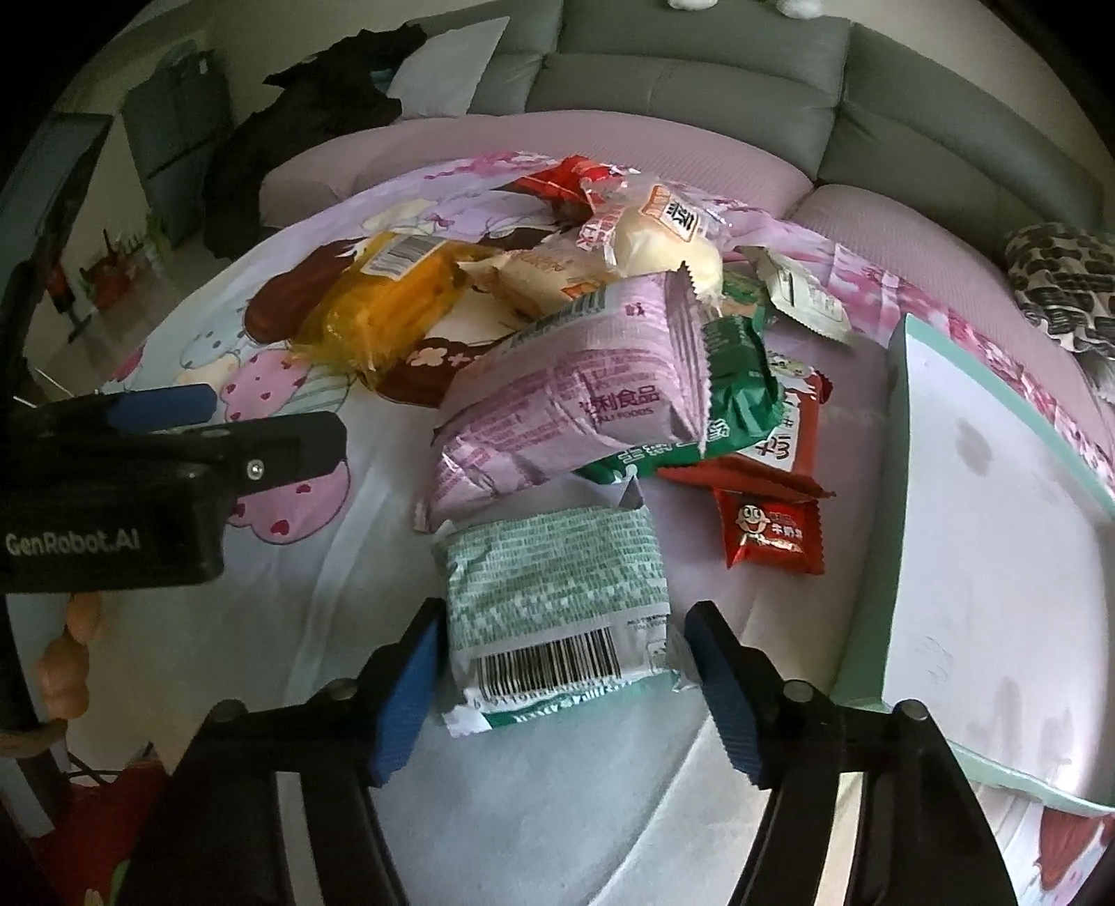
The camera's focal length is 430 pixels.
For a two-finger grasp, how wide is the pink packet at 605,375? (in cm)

Somewhere near 4.4 cm.

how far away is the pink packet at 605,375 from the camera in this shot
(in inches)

3.9 in or so.

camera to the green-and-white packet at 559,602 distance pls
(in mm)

Close to 106 mm.

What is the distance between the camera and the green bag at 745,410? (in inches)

The depth is 4.6 in.

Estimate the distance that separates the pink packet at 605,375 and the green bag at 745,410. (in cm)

4.6 cm or so.

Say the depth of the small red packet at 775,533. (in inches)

Estimated at 4.9 in.

